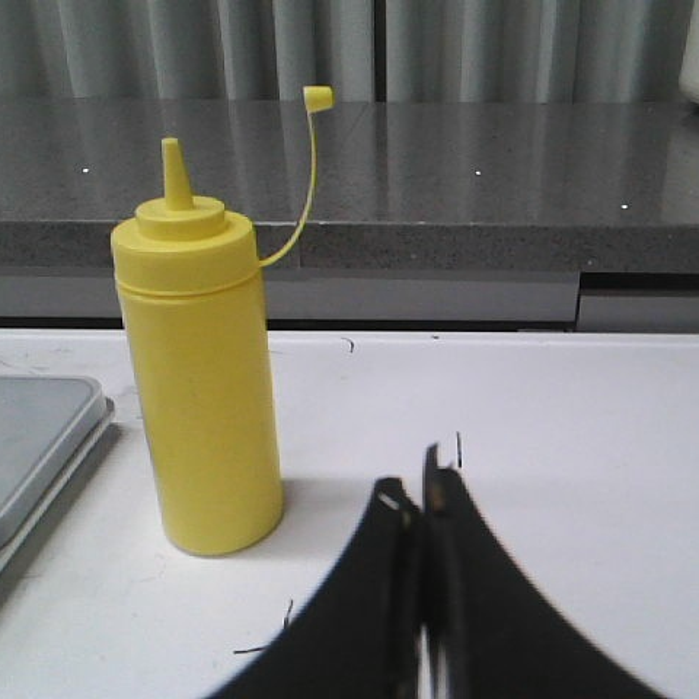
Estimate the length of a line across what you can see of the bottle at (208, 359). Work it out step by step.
True size ≈ 19.5 cm
Edge pixels: (182, 155), (233, 551)
Apparent size = √((233 - 182)² + (551 - 155)²) = 399 px
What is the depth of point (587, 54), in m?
1.11
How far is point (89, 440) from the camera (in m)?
0.42
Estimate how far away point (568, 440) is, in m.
0.46
